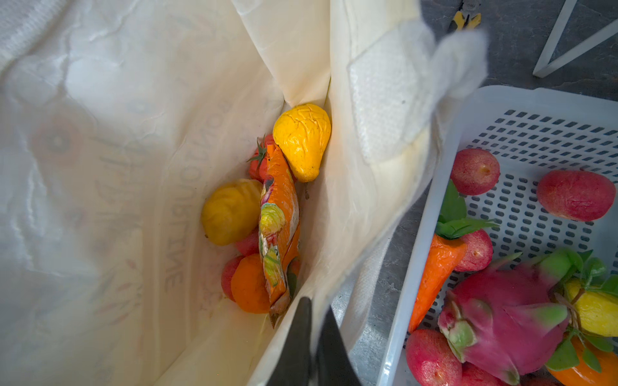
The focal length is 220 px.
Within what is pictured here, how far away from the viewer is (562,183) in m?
0.236

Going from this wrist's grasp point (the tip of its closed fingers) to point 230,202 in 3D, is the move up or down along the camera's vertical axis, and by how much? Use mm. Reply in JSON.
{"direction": "up", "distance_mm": 34}

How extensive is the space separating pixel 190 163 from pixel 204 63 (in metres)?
0.092

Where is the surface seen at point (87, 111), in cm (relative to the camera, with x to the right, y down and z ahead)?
(-15.6, -4.8, 14.9)

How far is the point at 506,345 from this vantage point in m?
0.199

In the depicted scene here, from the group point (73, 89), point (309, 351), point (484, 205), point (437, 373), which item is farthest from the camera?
point (484, 205)

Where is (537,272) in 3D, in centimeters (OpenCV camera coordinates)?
(25.1, 9.1, 24.1)

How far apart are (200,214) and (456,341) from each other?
29.7 centimetres

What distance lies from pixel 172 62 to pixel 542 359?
1.323ft

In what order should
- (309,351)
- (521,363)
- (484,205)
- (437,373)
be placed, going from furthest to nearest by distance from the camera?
(484,205), (437,373), (521,363), (309,351)

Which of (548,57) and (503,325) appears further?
(548,57)

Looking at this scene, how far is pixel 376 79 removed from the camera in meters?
0.076

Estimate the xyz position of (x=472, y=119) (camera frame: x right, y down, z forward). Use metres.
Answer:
(0.167, -0.065, 0.226)

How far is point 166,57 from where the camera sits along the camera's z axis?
0.161 metres

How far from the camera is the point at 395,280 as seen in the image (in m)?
0.303

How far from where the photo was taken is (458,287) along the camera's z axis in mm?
248

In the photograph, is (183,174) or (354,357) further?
(354,357)

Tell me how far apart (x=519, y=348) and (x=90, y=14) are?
398 mm

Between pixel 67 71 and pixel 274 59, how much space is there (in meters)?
0.133

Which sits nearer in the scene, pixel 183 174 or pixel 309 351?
pixel 309 351

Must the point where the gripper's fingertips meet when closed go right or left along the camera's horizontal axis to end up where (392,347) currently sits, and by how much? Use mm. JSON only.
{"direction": "right", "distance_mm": 77}

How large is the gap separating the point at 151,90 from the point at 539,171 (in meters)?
0.430

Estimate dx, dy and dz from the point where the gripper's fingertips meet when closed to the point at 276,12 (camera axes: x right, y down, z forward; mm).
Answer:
(-23, -160, 52)

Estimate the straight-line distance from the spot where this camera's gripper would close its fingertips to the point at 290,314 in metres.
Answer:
0.014

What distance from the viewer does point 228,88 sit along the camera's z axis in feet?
0.707

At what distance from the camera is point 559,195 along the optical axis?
0.777 feet

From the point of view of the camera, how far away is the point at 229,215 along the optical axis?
0.226 m
